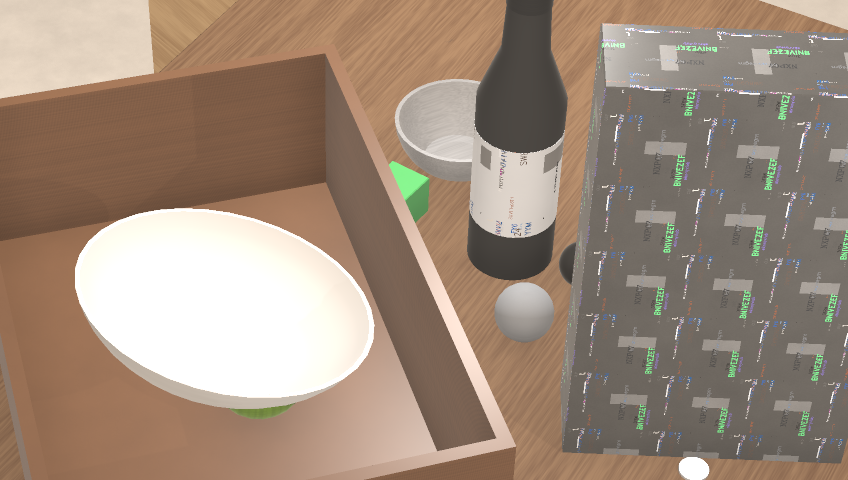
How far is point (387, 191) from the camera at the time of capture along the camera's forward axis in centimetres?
125.0

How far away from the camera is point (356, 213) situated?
1.350 metres

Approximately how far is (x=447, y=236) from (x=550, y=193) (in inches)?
4.05

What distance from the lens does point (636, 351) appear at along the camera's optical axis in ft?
3.901

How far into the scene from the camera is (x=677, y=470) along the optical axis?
49.04 inches

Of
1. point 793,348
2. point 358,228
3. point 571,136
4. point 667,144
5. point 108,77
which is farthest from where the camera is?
point 108,77

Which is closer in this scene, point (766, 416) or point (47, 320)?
point (766, 416)

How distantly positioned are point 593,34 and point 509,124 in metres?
0.325

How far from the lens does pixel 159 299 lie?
4.011 feet

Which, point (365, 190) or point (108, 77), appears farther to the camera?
point (108, 77)

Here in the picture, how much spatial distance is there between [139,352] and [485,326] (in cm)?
26.3

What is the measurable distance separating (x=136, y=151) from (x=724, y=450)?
17.58 inches

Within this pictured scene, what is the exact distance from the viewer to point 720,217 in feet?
3.655

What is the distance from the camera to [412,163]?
1455 millimetres

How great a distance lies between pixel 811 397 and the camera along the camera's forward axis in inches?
47.72

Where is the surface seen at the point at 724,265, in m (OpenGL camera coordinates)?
(0.173, -0.015, -1.139)

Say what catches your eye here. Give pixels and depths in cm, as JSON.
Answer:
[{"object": "box", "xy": [712, 248], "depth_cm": 113.0}, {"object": "ball", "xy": [524, 312], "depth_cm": 129.7}]

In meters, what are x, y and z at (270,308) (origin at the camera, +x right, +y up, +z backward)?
(-0.096, -0.043, -1.241)
